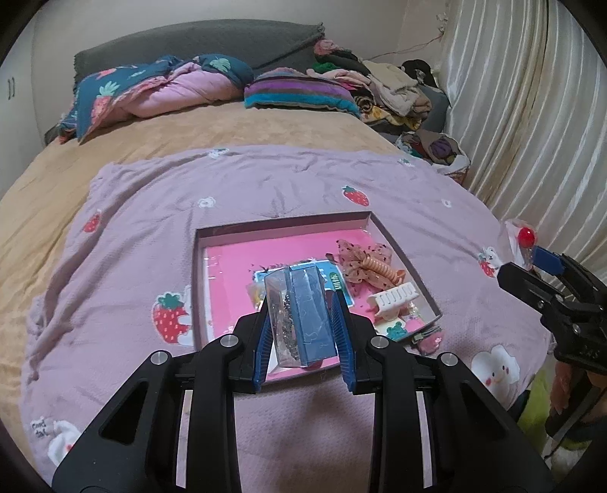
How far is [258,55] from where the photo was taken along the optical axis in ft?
4.55

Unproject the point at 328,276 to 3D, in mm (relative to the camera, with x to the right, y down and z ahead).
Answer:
(37, 50, 332)

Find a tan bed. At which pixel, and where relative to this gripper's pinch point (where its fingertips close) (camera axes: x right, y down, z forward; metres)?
(152, 137), offset (-0.556, -0.423, 0.537)

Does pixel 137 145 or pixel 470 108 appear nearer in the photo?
pixel 137 145

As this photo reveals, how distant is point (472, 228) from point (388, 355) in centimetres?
57.0

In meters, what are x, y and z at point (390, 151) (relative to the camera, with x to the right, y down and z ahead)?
(0.319, -0.330, 0.769)

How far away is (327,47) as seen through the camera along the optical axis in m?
1.40

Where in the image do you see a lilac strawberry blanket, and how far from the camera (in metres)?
(266, 190), 0.462 metres

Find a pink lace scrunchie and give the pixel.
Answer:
[357,262]

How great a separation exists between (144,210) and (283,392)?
0.39 meters

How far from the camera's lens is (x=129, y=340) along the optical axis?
0.21 m

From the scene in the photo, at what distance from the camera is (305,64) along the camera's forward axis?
153.9 cm

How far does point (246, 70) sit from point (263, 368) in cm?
133.0

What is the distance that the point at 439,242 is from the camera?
42.4 cm

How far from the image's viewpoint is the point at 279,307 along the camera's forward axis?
96 millimetres

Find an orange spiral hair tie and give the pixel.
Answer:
(383, 269)

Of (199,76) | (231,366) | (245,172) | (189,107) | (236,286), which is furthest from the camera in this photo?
(189,107)

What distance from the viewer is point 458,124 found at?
4.634ft

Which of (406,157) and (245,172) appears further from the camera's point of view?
(406,157)

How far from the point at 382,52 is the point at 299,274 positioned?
8.104 ft

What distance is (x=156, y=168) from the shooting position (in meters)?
0.45

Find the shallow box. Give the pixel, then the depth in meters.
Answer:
(197, 288), 0.270 meters
